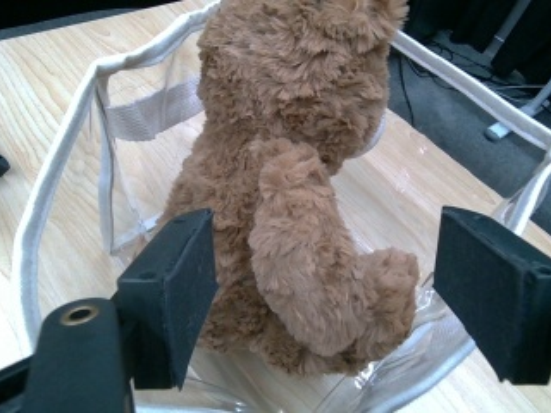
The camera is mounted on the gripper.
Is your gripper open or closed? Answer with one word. Open
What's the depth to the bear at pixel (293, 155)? around 19 cm
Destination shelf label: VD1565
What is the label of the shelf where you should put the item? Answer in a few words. VD1565
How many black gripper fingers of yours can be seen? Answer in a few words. Two fingers
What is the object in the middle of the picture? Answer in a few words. A brown plush toy
